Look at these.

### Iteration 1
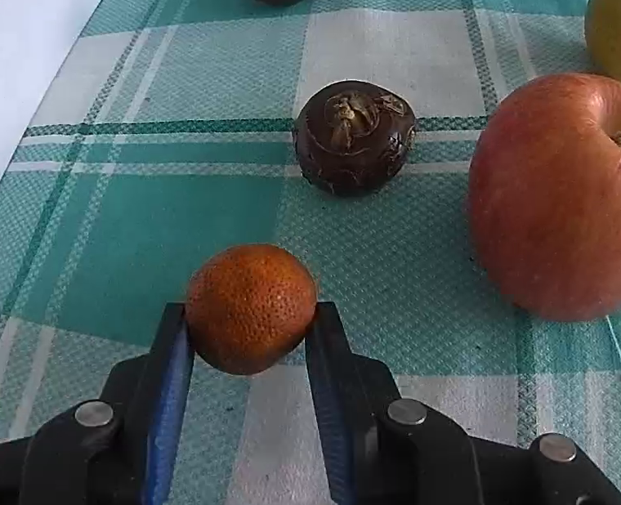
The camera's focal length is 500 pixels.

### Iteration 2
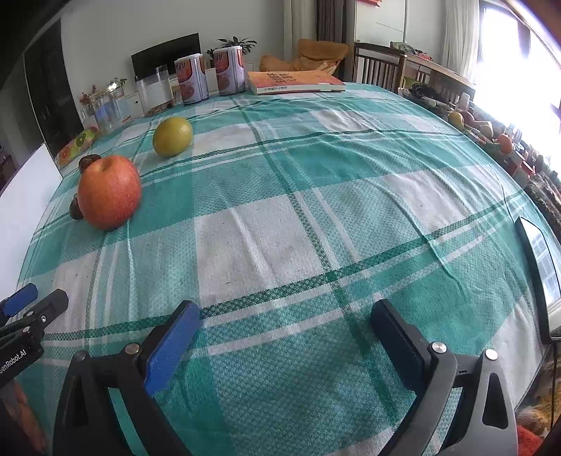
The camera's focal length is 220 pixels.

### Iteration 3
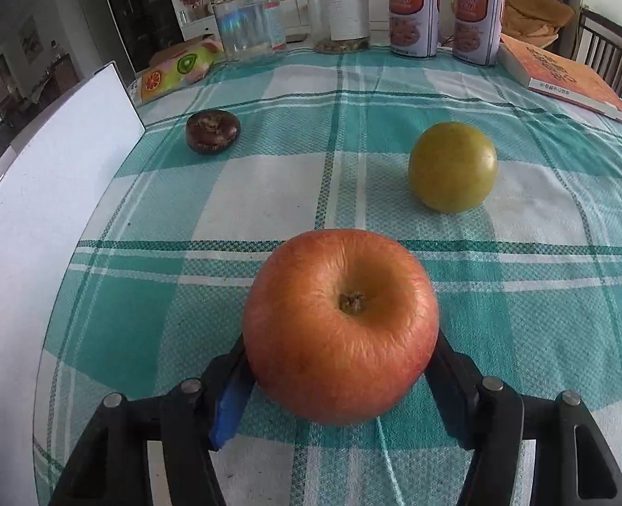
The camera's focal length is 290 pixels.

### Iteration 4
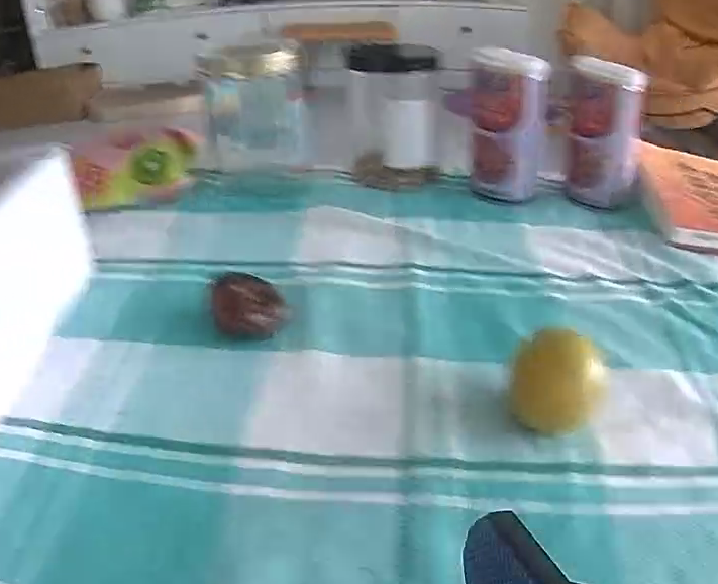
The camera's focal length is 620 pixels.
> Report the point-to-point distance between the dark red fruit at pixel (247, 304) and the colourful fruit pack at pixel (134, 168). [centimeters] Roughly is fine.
23 cm or so.
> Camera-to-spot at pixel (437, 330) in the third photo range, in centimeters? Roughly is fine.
8 cm from the camera.
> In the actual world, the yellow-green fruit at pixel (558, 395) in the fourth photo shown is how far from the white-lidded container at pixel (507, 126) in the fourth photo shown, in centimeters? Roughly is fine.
Approximately 26 cm.
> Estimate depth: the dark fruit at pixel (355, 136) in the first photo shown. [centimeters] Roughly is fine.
Somewhere near 16 cm.
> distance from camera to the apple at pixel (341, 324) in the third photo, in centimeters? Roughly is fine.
Approximately 7 cm.
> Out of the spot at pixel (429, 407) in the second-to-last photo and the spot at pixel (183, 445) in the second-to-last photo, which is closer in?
Looks like the spot at pixel (183, 445) in the second-to-last photo.
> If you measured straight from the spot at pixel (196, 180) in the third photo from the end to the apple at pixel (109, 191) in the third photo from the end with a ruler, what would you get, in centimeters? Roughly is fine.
Somewhere around 9 cm.
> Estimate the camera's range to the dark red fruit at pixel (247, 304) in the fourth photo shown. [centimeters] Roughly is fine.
Estimated at 33 cm.
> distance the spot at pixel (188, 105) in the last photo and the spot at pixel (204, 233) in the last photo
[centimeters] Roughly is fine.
Looks like 216 cm.
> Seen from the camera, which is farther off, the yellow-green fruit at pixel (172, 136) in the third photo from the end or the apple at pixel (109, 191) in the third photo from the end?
The yellow-green fruit sits farther back.
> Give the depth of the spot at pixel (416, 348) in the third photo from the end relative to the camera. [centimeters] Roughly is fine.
Somewhere near 6 cm.
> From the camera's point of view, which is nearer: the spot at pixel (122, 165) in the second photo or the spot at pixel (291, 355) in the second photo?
Going with the spot at pixel (291, 355) in the second photo.
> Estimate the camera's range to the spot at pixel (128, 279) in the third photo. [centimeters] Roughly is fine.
16 cm from the camera.
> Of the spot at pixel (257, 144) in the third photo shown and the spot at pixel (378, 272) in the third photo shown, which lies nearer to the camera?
The spot at pixel (378, 272) in the third photo shown is in front.
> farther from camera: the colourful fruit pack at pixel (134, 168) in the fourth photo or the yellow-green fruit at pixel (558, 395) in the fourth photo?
I'd go with the colourful fruit pack.
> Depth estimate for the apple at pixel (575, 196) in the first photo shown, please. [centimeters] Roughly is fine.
Its depth is about 10 cm.
